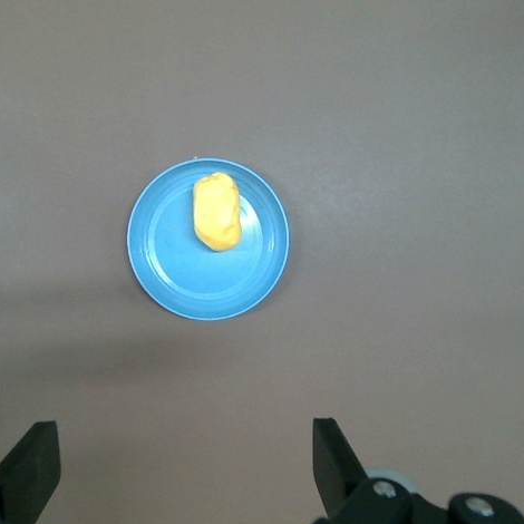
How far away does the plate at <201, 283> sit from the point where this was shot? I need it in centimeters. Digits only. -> 54.6
